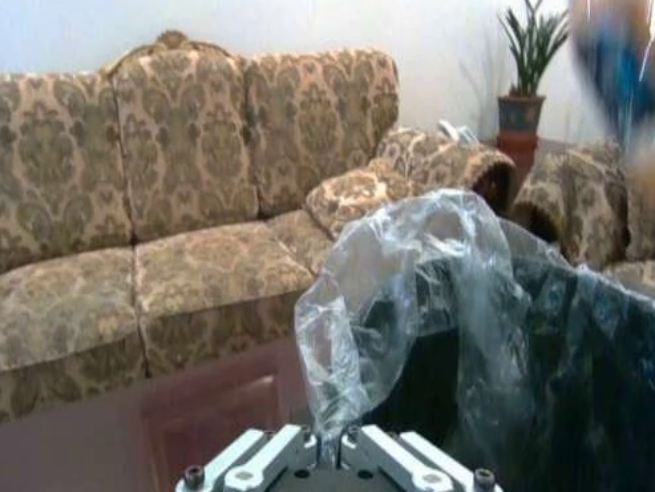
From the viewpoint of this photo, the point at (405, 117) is 2.6 meters away.
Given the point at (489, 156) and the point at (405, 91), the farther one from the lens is the point at (405, 91).
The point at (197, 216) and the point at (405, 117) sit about 1.3 meters from each other.
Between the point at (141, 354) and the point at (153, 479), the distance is 0.6 meters.
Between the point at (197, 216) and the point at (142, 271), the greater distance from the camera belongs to the point at (197, 216).
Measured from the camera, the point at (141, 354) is 1.2 meters away.
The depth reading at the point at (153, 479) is 0.7 meters.
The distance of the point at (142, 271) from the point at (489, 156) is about 1.3 meters.
